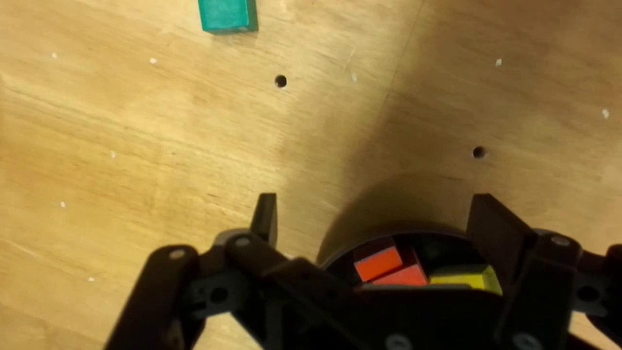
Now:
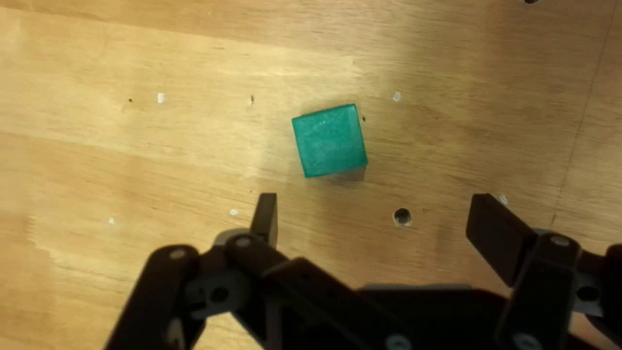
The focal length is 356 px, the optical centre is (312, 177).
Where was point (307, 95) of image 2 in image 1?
out of view
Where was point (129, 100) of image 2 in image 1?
out of view
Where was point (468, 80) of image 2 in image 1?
out of view
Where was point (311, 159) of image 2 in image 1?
[207, 14]
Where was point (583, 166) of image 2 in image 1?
[412, 58]
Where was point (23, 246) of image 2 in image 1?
out of view
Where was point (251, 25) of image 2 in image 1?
out of view
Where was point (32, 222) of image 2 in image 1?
out of view
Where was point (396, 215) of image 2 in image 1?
[276, 79]
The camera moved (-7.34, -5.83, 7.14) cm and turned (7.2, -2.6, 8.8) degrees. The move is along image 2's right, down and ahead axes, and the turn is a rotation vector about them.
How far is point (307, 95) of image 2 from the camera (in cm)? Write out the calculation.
Same point in image 1: out of view, so can't triangulate
Depth by eye ~ 20.6 cm
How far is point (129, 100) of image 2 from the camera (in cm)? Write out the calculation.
Same point in image 1: out of view, so can't triangulate
Depth by eye ~ 22.1 cm
